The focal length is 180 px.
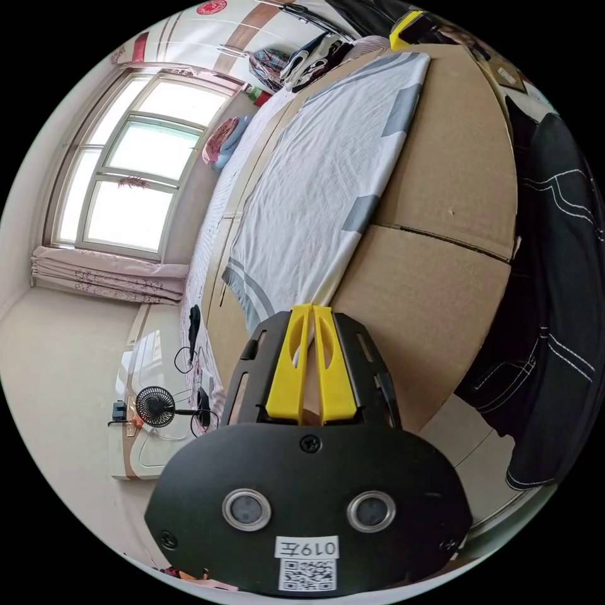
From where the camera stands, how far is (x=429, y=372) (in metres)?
0.127

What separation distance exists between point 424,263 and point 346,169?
18.1 cm

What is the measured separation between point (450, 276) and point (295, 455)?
0.166 meters

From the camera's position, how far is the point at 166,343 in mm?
1638

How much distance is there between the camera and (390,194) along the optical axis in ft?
0.538

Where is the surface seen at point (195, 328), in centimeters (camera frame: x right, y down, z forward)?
(-79.7, 15.0, 113.1)

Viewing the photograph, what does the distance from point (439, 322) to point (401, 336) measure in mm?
38

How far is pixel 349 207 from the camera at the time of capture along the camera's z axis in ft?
0.657

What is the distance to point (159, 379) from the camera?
4.032ft

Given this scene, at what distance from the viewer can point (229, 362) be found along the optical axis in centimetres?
49.9

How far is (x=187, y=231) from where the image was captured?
216.2 centimetres

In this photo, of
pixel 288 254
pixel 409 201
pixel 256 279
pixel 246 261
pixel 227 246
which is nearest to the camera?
pixel 409 201

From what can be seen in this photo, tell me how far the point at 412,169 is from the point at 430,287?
137 mm

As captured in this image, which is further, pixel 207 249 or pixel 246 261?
pixel 207 249

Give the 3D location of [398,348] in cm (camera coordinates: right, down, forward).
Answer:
(8.8, 3.9, 15.1)

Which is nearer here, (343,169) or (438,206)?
(438,206)

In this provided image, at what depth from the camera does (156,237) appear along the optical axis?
213.4 centimetres

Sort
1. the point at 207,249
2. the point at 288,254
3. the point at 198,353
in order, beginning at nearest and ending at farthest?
the point at 288,254 < the point at 198,353 < the point at 207,249

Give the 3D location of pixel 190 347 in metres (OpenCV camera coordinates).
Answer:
(-0.930, 0.325, 1.230)

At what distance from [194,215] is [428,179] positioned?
293.6 cm

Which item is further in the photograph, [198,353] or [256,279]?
[198,353]

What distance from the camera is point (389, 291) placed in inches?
6.44

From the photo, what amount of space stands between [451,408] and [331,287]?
0.584ft
